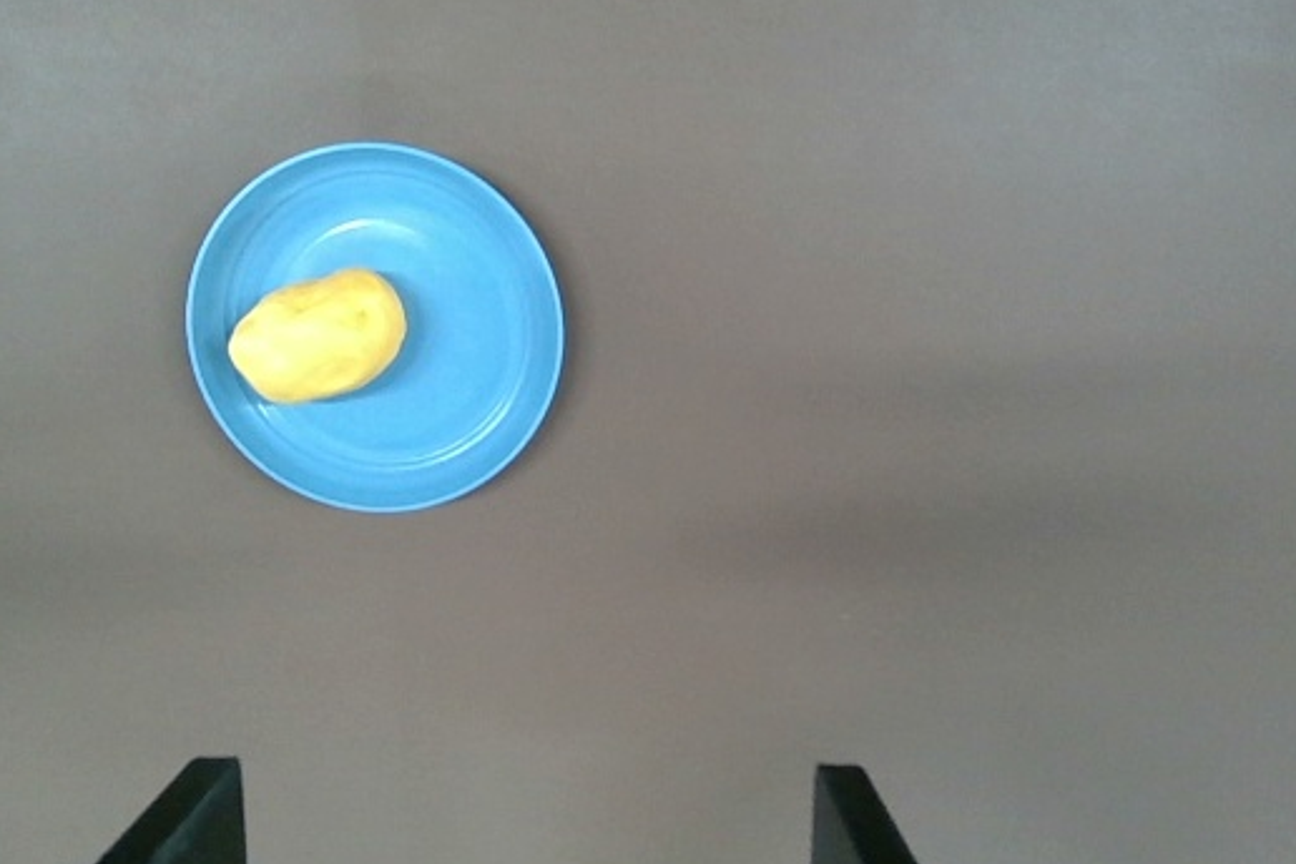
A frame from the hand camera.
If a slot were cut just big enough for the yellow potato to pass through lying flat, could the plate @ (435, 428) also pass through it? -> no
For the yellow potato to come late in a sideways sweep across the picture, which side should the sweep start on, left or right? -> right
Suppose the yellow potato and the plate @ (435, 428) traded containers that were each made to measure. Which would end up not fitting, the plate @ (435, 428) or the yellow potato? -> the plate
